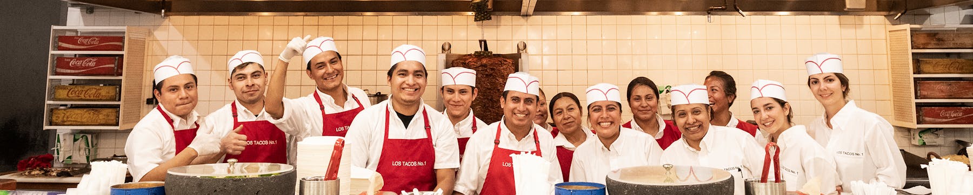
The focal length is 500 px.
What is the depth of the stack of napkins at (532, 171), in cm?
176.5
